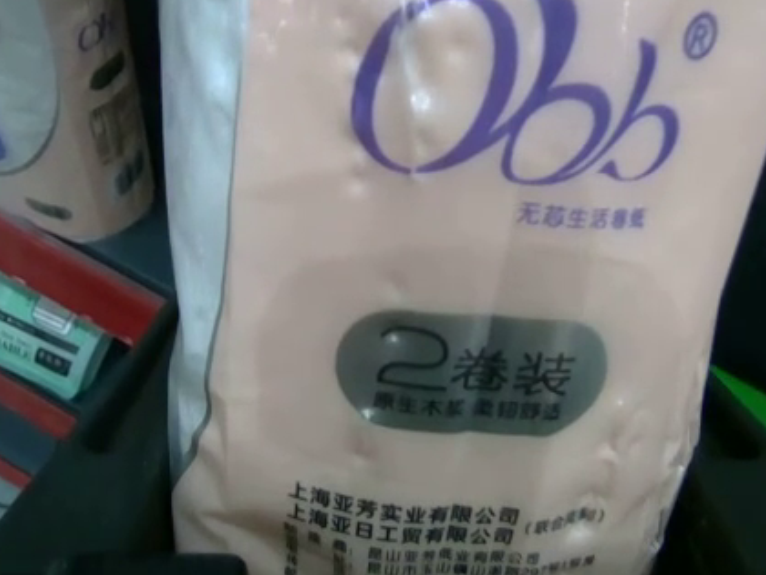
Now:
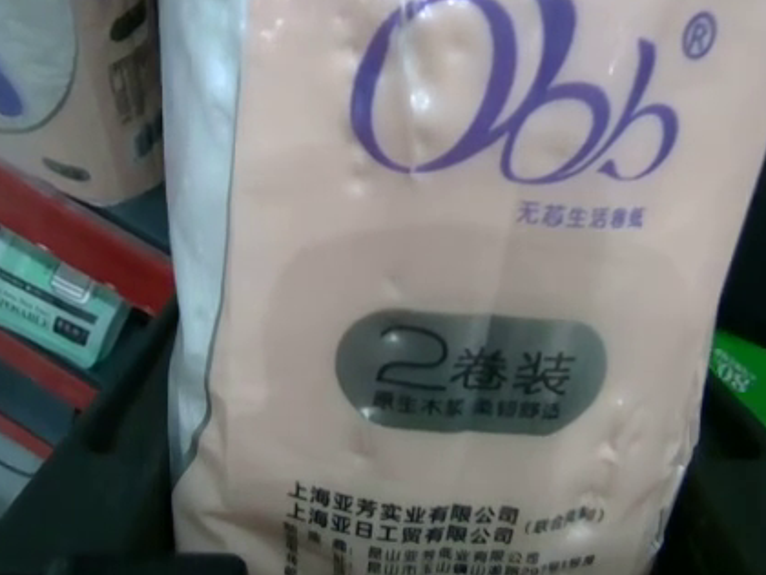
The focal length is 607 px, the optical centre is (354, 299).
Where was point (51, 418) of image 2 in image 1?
[32, 450]
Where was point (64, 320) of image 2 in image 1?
[46, 351]
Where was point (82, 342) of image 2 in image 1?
[65, 372]
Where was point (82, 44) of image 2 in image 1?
[64, 94]
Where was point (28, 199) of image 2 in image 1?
[10, 237]
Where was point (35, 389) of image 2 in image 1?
[16, 420]
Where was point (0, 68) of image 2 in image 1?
out of view
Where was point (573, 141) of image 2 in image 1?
moved
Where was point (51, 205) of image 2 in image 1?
[34, 242]
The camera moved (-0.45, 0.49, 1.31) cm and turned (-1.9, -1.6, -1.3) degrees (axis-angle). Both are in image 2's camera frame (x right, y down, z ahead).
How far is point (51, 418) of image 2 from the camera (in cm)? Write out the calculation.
Match in image 1: (32, 450)
Lens distortion: small
Corrected for the turn = (32, 450) rotated by (1.9, 1.6, 1.3) degrees = (53, 420)
Shift in x = 53 - 51 = 2 px, too small to triangulate
Estimated depth ≈ 100.3 cm
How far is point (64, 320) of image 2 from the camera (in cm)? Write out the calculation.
Match in image 1: (46, 351)
Lens distortion: small
Corrected for the turn = (46, 351) rotated by (1.9, 1.6, 1.3) degrees = (67, 324)
Shift in y = 324 - 320 = 4 px, too small to triangulate
Estimated depth ≈ 69.9 cm
